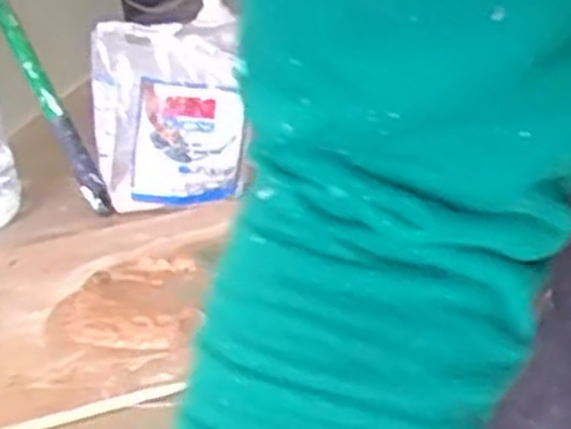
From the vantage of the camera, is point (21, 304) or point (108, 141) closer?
point (21, 304)

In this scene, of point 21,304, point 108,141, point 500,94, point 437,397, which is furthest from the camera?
point 108,141

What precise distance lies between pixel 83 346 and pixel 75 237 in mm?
294

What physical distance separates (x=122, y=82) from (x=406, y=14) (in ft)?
3.277

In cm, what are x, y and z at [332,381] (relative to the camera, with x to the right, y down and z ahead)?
(1.4, 4.8, 27.5)

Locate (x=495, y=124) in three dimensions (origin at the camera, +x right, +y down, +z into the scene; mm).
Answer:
(58, -25, 265)

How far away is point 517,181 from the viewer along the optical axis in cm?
28.1

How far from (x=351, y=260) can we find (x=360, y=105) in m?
0.050

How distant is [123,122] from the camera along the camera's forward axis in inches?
47.26

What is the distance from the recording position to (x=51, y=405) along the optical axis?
810 mm

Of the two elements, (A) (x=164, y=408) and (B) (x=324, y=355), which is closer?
(B) (x=324, y=355)

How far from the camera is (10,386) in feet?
2.758

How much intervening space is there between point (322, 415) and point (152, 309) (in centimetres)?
65.3

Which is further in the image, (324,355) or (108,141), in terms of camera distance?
(108,141)

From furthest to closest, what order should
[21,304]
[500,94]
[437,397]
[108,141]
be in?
1. [108,141]
2. [21,304]
3. [437,397]
4. [500,94]

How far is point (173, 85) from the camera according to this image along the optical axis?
1.182 meters

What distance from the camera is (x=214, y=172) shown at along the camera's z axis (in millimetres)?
1218

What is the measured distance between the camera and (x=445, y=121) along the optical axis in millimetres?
261

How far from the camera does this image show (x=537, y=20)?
0.244 meters

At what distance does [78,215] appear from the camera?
1.263 metres

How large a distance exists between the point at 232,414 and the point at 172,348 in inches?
23.08

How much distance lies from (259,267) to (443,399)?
6.9cm

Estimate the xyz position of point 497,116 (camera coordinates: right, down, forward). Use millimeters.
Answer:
(58, -27, 262)
